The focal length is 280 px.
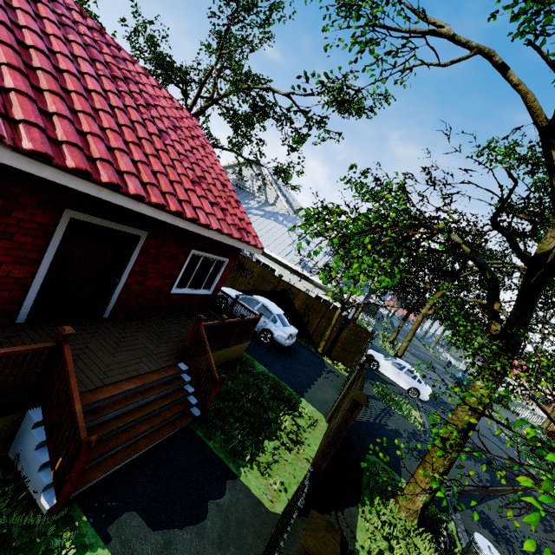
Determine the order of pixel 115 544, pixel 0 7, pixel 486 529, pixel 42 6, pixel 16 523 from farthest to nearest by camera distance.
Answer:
pixel 486 529
pixel 42 6
pixel 0 7
pixel 115 544
pixel 16 523

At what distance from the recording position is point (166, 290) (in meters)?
7.78

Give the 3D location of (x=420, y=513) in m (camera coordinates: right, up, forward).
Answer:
(3.43, -5.68, 6.67)

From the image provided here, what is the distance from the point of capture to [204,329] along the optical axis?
246 inches

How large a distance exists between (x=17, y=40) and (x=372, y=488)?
37.8 feet

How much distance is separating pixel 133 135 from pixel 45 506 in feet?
20.3

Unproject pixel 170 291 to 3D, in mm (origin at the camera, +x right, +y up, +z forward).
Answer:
(-3068, -410, 7949)

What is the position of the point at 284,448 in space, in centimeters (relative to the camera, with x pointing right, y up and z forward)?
(18, -417, 676)

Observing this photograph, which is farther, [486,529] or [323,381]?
[323,381]

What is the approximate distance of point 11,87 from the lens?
3.62 meters

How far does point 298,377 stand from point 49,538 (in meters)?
8.45

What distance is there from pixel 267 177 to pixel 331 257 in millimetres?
9393

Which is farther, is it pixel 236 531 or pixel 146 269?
pixel 146 269

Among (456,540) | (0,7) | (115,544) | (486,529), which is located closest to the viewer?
(115,544)

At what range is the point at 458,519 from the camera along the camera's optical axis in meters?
8.01

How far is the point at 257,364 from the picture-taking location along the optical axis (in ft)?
32.9

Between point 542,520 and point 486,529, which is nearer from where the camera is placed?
point 486,529

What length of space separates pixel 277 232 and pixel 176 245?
44.8 ft

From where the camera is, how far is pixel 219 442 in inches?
229

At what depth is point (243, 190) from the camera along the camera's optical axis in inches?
941

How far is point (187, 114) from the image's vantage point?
10.6m

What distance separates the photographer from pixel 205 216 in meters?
6.89

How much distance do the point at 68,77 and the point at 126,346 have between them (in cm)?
508
